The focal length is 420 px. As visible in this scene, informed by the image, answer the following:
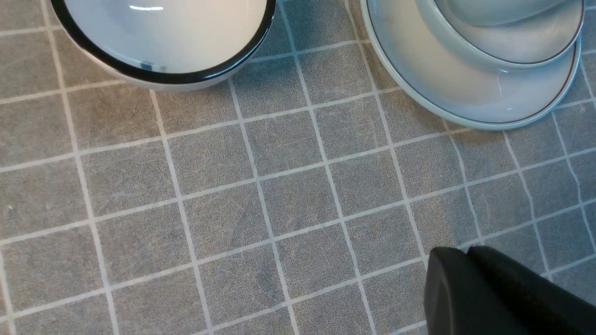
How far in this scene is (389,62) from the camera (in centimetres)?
28.3

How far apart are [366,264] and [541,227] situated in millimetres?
141

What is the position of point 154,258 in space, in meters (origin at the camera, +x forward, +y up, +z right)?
(0.243, -0.050, -0.084)

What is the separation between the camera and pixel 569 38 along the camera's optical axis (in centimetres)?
28.0

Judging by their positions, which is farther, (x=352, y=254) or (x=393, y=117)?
(x=393, y=117)

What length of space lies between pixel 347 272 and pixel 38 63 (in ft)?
0.735

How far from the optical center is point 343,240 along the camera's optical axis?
0.272 m

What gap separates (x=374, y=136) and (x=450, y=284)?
200 mm

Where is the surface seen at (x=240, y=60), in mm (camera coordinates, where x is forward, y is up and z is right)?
(222, 59, -31)

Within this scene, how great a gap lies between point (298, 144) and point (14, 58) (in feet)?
0.569

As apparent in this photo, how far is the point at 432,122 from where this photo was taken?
30.2 centimetres

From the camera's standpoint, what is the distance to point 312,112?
11.08 inches

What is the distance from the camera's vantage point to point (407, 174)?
291 mm

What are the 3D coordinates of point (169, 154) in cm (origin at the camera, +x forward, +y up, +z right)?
(25.5, 1.1, -7.9)

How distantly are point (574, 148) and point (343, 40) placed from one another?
0.202 metres

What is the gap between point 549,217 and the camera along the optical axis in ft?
1.031

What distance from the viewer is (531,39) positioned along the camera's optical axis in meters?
0.286

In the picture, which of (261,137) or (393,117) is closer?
(261,137)

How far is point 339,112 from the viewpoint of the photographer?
0.286 m

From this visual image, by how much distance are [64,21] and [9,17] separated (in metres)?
0.072

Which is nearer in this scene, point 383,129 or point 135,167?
point 135,167
